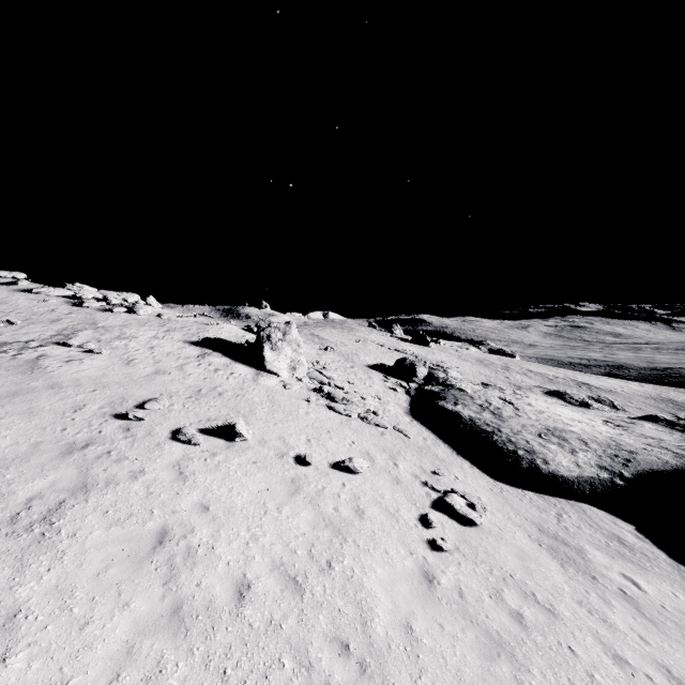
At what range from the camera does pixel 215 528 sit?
7.72 meters

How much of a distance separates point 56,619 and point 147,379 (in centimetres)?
1036

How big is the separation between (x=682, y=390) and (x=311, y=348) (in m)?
62.3

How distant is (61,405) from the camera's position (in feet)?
36.3

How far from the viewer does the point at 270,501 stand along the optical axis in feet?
30.1

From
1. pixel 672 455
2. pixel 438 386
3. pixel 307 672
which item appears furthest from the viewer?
pixel 438 386

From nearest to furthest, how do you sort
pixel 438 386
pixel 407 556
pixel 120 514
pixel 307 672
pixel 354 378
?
pixel 307 672, pixel 120 514, pixel 407 556, pixel 354 378, pixel 438 386

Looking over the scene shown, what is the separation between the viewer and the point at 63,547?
20.8 feet

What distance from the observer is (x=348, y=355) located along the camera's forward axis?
32250 mm

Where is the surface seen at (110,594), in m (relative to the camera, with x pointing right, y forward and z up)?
(-3.88, 5.74, -4.22)

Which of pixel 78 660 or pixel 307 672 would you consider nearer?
pixel 78 660

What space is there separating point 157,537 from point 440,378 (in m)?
26.4

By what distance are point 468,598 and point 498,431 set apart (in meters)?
12.3

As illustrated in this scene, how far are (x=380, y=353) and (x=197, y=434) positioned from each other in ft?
100

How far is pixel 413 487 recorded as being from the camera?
484 inches

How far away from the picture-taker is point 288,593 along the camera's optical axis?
6637mm

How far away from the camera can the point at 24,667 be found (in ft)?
15.0

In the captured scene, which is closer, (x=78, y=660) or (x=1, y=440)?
(x=78, y=660)

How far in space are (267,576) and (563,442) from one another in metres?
17.3

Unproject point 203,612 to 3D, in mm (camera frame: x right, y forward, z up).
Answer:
(-2359, 5828, -4599)

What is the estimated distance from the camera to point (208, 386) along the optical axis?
1534 cm

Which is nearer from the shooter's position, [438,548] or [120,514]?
[120,514]

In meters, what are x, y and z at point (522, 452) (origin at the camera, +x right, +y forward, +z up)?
(8.82, 16.75, -5.37)
